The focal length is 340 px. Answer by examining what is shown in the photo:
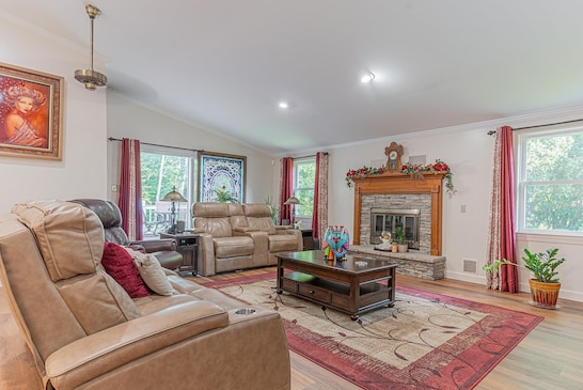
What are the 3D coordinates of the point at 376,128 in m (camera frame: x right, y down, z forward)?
(1.42, -1.10, 5.60)

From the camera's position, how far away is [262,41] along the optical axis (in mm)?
3804

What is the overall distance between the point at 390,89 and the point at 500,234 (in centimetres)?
239

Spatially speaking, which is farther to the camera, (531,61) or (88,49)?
(88,49)

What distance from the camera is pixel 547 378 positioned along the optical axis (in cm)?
204

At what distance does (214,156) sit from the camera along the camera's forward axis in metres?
7.29

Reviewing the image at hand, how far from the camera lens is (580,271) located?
379cm

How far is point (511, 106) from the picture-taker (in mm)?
4109

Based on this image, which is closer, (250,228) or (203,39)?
(203,39)

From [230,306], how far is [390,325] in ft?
5.61

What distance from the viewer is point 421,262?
4.84 metres

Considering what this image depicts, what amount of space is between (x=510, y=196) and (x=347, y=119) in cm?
260

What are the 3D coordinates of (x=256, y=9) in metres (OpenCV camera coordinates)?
(-0.32, -1.77, 3.33)

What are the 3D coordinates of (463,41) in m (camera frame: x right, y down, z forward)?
(1.63, -1.44, 3.14)

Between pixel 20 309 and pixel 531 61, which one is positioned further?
pixel 531 61

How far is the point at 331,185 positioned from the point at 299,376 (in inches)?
196

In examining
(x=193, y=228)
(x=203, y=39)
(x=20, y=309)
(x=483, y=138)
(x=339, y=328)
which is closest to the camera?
(x=20, y=309)

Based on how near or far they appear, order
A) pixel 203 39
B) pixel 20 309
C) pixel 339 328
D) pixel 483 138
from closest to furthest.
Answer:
pixel 20 309 < pixel 339 328 < pixel 203 39 < pixel 483 138

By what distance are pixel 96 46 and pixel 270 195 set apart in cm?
451

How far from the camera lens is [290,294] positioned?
377 centimetres

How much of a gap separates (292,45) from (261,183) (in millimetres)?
4535

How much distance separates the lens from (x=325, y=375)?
2.14 metres

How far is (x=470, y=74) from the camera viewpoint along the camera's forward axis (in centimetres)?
364
